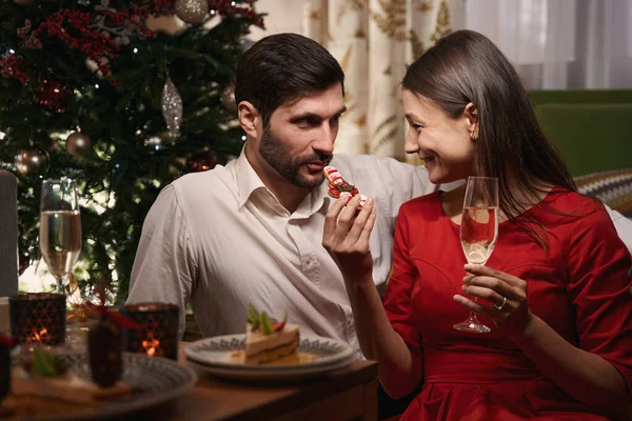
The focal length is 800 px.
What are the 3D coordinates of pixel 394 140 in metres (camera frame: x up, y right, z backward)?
(0.34, 0.38, -3.90)

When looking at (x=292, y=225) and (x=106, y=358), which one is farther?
(x=292, y=225)

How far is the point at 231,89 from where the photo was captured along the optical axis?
134 inches

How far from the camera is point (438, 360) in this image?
188cm

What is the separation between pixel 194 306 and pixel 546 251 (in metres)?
0.91

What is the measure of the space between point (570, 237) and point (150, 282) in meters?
1.01

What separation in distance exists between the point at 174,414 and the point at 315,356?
0.91 feet

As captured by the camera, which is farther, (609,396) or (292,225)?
(292,225)

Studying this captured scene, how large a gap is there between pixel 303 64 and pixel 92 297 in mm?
839

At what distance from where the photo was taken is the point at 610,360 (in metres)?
1.70

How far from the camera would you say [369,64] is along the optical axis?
396cm

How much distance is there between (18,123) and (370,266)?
230cm

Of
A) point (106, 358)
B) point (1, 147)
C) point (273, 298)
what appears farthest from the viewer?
point (1, 147)

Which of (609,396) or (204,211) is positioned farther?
(204,211)

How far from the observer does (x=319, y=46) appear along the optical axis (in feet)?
6.94

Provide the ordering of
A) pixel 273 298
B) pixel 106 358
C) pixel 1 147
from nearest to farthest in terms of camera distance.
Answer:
pixel 106 358, pixel 273 298, pixel 1 147

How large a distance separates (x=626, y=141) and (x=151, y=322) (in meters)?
1.86

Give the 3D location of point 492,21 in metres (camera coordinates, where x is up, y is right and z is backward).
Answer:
(0.86, 0.80, -3.66)

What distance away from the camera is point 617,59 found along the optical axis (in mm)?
3355

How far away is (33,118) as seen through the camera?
3.39 metres

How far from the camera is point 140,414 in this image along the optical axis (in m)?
0.98

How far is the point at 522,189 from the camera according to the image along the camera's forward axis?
6.27 feet

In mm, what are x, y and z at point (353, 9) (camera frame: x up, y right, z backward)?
(978, 182, -3916)
